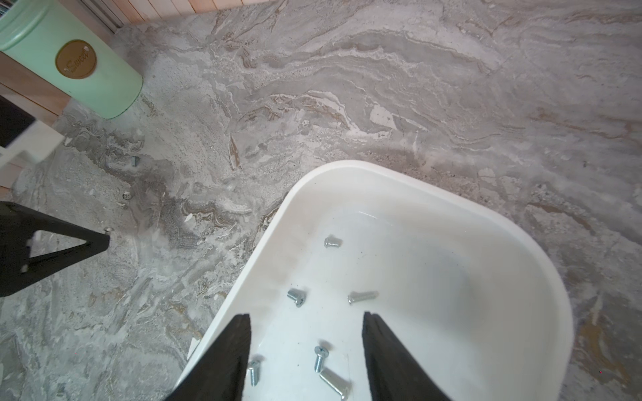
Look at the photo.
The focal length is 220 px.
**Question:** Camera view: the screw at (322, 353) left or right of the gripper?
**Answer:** right

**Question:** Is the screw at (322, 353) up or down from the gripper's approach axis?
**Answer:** down

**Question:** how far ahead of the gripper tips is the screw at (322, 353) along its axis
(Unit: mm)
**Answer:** 49

